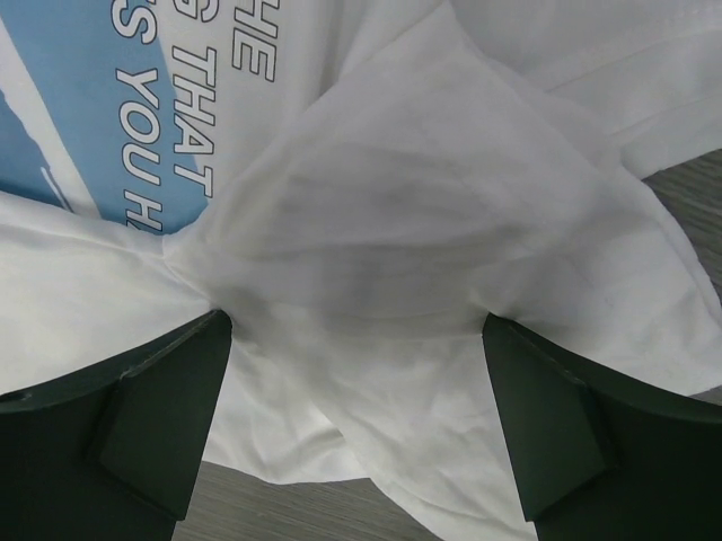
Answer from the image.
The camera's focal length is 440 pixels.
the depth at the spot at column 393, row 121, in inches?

5 in

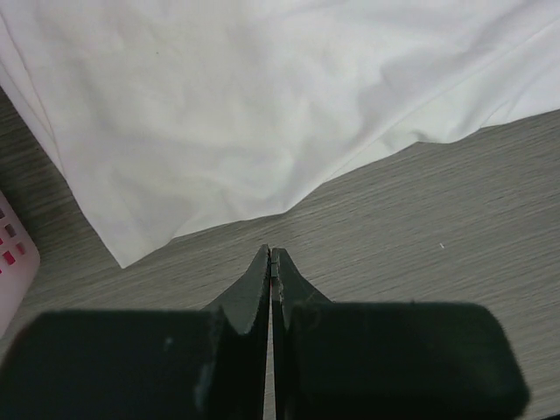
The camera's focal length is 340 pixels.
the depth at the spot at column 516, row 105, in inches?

7 in

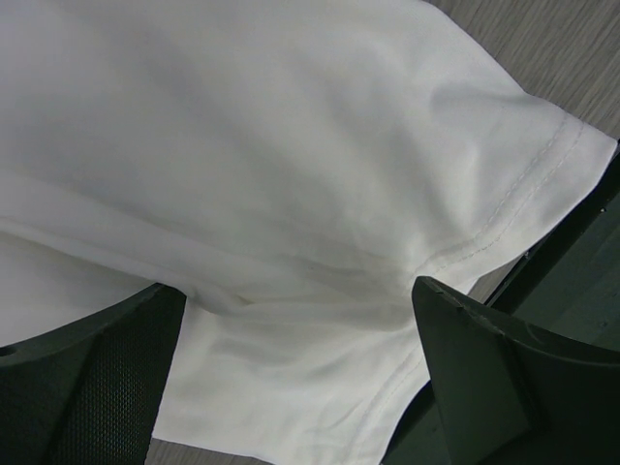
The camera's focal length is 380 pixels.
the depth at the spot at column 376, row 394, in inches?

8 in

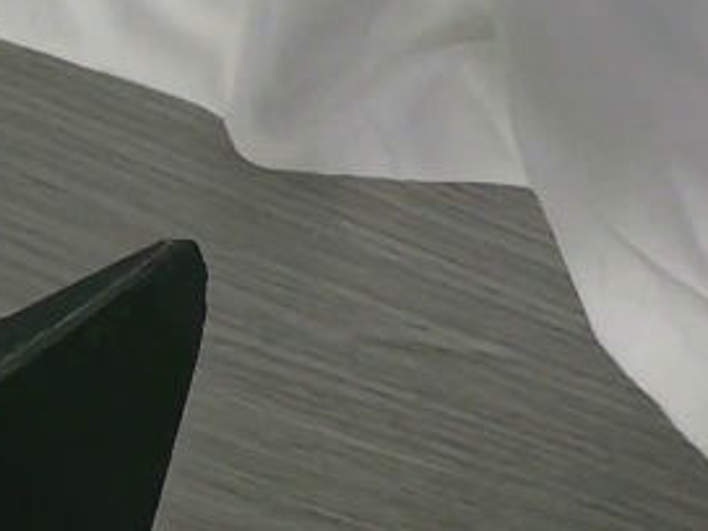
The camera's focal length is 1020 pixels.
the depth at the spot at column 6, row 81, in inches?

8 in

